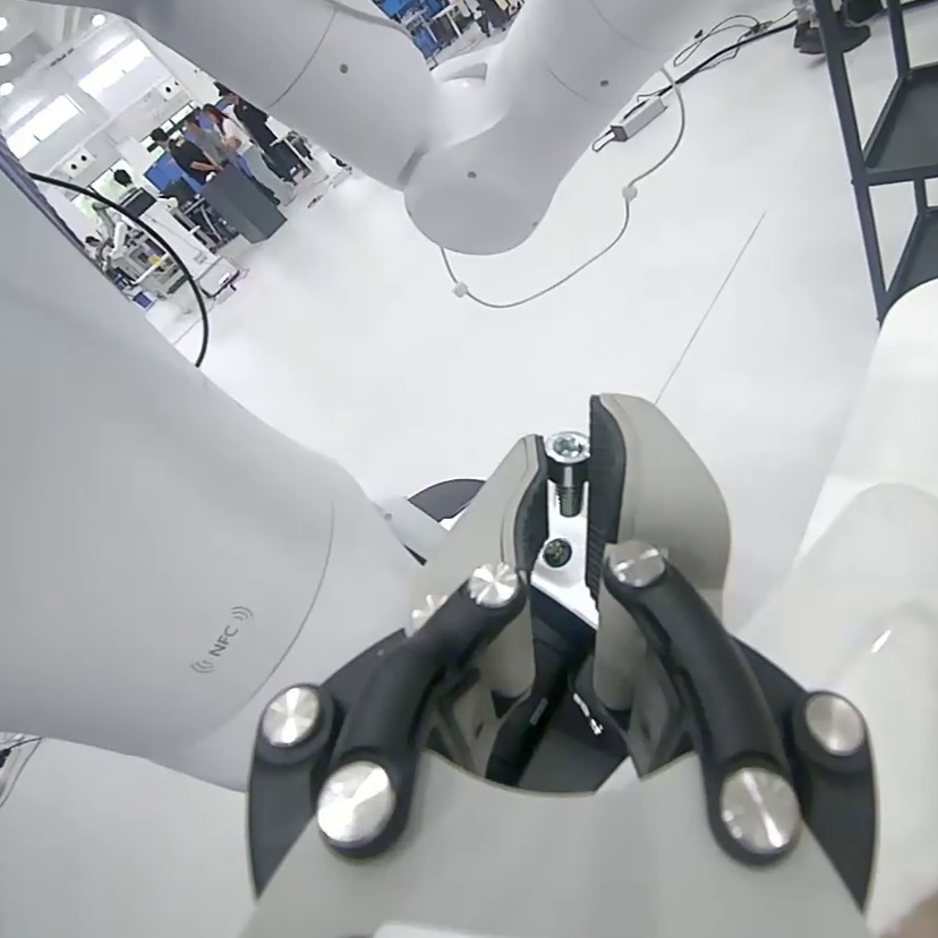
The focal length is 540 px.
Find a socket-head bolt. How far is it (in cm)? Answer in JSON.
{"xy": [569, 467], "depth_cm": 11.2}
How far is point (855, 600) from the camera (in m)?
0.310
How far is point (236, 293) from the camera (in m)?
4.226
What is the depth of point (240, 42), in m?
0.276
